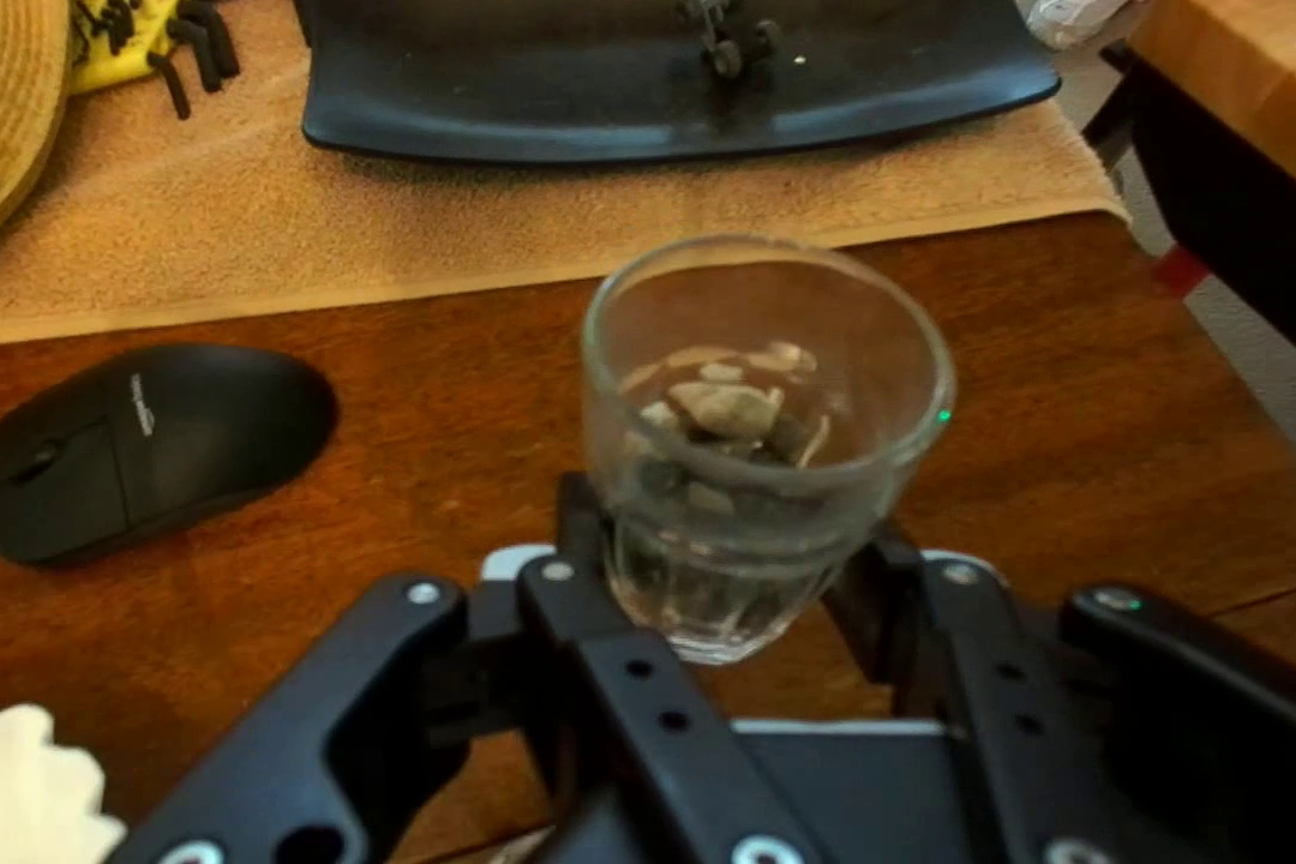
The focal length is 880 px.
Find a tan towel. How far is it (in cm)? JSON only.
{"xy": [197, 220], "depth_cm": 32.4}
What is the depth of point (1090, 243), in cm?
31.1
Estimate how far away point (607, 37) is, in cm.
35.0
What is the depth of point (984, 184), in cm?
32.0
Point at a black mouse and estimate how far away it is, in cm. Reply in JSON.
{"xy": [181, 427], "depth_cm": 25.6}
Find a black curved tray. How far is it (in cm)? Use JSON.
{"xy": [561, 82], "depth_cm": 34.1}
